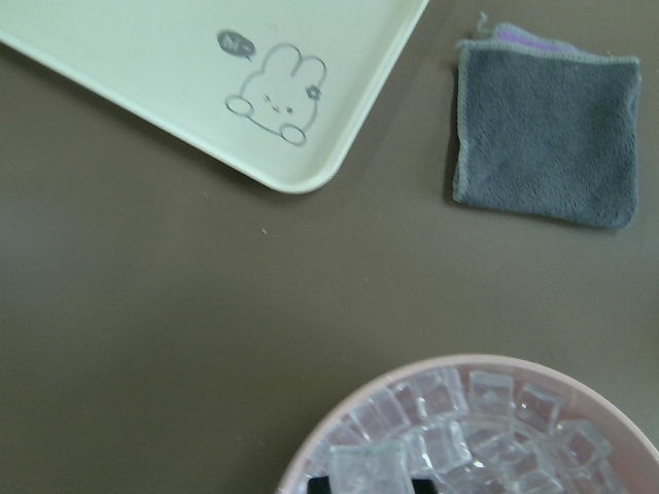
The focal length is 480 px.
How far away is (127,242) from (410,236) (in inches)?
7.39

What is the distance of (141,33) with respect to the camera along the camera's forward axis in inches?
13.03

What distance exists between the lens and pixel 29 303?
303mm

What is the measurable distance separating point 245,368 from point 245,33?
9.08 inches

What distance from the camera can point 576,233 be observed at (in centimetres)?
32.9

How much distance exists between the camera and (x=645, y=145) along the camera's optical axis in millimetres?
340

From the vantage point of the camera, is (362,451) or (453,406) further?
(453,406)

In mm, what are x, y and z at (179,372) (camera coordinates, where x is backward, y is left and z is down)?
(-303, 96, 81)

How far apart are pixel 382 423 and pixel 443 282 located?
0.11m

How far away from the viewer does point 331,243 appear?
31.9 centimetres

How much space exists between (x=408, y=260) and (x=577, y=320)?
121mm

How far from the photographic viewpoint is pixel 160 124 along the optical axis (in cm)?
31.2

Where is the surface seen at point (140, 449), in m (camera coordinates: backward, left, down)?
(-0.295, 0.118, 0.127)

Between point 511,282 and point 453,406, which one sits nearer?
point 453,406

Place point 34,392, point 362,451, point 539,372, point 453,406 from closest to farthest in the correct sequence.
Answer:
point 362,451
point 539,372
point 453,406
point 34,392

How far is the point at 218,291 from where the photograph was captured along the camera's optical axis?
31.1 cm

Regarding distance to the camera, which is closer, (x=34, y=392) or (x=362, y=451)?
(x=362, y=451)

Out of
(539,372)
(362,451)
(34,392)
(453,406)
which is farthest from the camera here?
(34,392)

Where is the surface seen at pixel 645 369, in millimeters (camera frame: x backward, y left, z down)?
(-318, -211, 84)

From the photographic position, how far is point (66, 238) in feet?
1.02

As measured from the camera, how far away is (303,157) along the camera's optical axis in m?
0.33

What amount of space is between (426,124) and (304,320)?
16.0cm

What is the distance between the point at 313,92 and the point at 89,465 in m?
0.28
